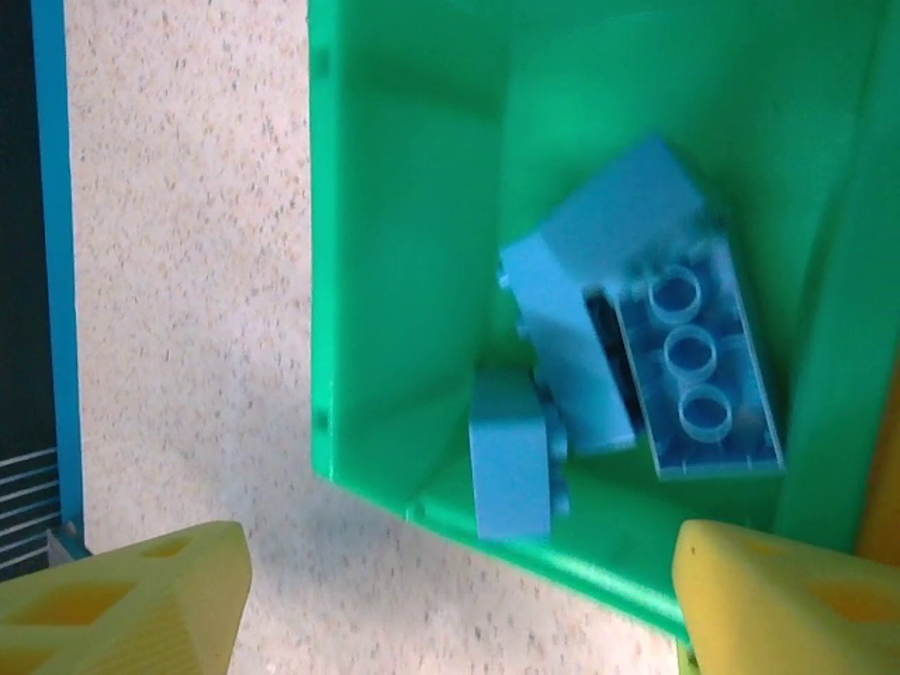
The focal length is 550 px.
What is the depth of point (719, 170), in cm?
15.0
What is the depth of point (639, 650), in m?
0.192
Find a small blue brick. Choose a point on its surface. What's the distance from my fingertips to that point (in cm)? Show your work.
Where the fingertips would meet: at (460, 547), depth ≈ 9.3 cm
Small blue brick: at (513, 457), depth ≈ 13.4 cm
Ahead = object depth - fingertip depth = 13.4 - 9.3 = 4.1 cm
Right of the fingertips ≈ 1.4 cm
Down from the fingertips ≈ -0.7 cm
Straight-line distance = √(ahead² + right² + down²) = √(4.1² + 1.4² + (-0.7)²) = 4.4 cm
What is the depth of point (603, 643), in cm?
20.0
